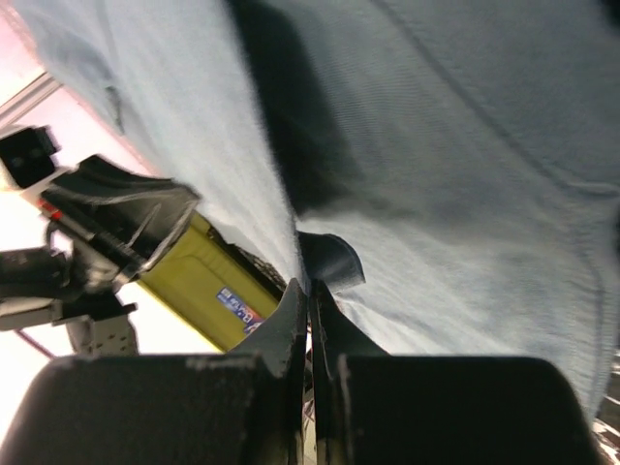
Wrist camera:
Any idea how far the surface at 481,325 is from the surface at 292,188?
around 9.7 centimeters

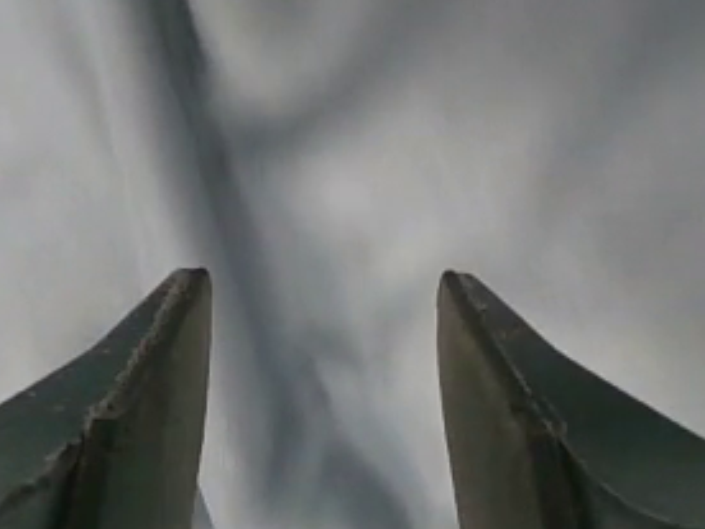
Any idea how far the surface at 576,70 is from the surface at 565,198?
around 2.7 centimeters

